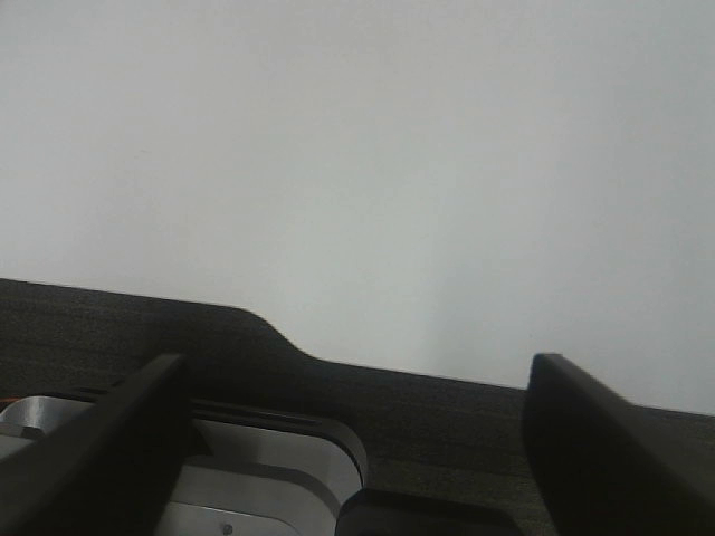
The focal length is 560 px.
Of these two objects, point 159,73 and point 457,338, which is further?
point 159,73

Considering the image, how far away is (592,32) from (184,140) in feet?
0.85

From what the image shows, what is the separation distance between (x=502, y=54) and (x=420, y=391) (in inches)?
32.88

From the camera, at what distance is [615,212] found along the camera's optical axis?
0.32 m

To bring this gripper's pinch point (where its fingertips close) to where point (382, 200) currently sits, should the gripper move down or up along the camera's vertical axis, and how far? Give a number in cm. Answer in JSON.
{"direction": "up", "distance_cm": 6.0}

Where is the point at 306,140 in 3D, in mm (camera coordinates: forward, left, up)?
(348, 32, 67)

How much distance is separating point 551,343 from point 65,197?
0.31 meters

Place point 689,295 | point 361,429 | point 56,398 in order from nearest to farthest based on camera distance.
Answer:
point 689,295 → point 56,398 → point 361,429

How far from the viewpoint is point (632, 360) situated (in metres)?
0.32

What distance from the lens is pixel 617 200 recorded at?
32.5cm

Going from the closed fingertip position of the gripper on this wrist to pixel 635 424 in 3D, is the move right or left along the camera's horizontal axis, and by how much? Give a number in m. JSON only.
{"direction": "right", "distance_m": 0.043}

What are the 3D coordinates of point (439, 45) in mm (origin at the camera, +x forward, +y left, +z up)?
(346, -50, 125)

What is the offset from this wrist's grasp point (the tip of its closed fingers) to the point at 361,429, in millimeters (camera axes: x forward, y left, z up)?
(965, -6, -320)

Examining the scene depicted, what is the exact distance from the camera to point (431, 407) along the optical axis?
42.30 inches

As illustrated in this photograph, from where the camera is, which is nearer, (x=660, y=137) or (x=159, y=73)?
(x=660, y=137)

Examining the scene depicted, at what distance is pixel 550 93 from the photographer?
33.6 cm

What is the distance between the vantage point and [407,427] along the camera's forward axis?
1077 mm

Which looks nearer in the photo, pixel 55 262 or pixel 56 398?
pixel 55 262

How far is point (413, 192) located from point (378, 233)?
0.03 meters

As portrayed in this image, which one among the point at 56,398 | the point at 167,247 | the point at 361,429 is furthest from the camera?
the point at 361,429

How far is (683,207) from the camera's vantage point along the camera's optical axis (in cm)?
32.1

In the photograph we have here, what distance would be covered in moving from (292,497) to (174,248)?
307mm

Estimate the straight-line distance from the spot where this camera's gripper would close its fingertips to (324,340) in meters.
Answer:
0.21

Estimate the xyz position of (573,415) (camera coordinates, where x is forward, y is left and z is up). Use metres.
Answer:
(0.099, -0.038, -0.030)

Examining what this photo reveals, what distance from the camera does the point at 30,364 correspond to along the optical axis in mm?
1172

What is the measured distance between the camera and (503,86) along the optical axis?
33.9 centimetres

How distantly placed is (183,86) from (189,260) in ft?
0.37
